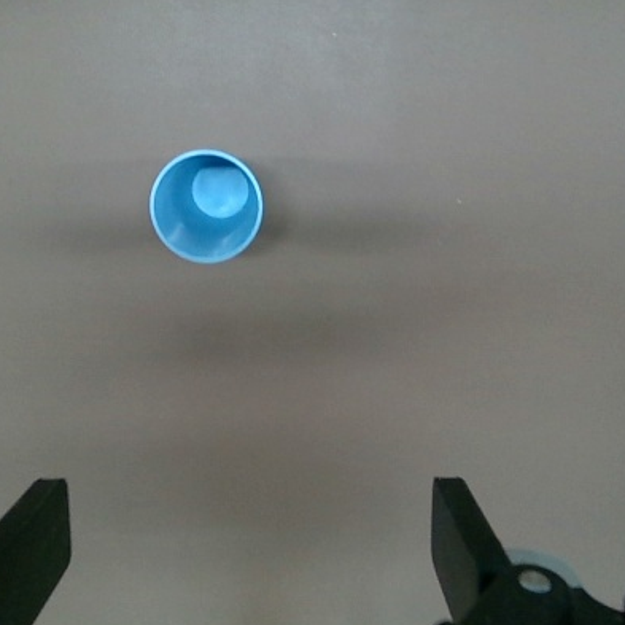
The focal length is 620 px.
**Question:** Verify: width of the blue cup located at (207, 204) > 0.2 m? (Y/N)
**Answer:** N

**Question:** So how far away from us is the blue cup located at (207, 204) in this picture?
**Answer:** 0.524 m

